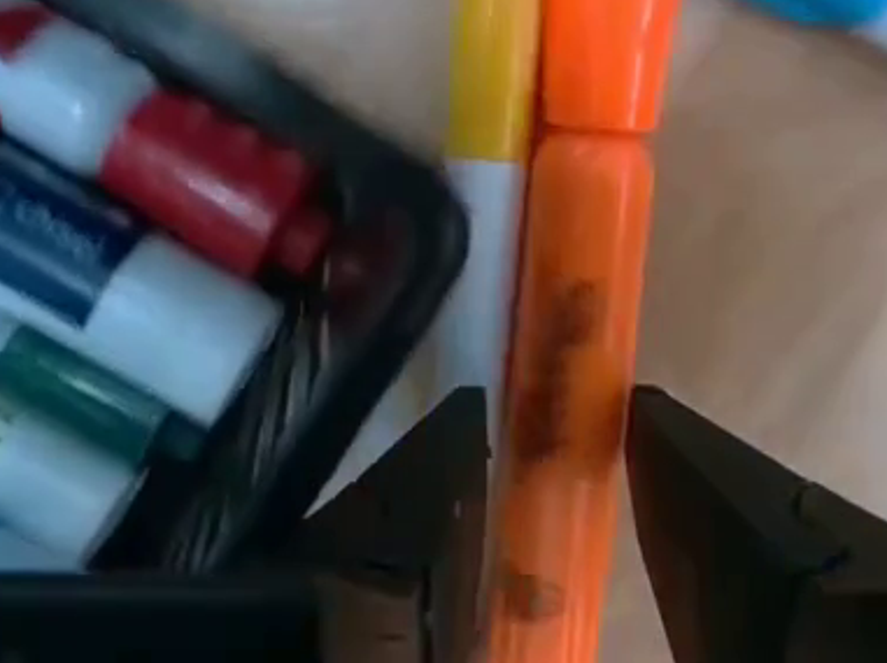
> Which way should the gripper move sideways to get away from the yellow-capped white marker at (492, 124), left or right?
right
> In the displayed image, does the orange marker at (573, 310) lie down or up relative to the yellow-capped white marker at (492, 124)?
down
